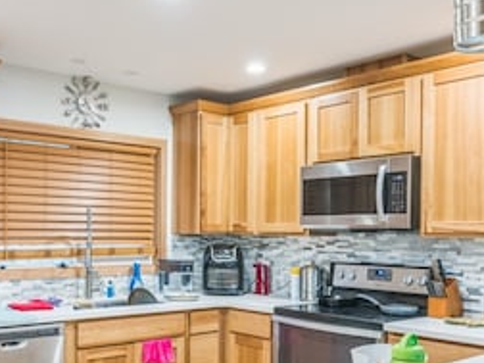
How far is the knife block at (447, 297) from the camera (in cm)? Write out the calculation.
Endpoints: (446, 277), (446, 318)
Physical span ≈ 23.1 cm
Span in the image = 318 - 277 = 41 px
Focal length ≈ 610 px
Distance from the camera = focal length · physical span / span in the image = 610 · 23.1 / 41 = 343.7 cm
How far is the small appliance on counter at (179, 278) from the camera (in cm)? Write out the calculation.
Endpoints: (177, 258), (177, 299)
Physical span ≈ 30.3 cm
Span in the image = 299 - 258 = 41 px
Distance from the camera = focal length · physical span / span in the image = 610 · 30.3 / 41 = 450.8 cm
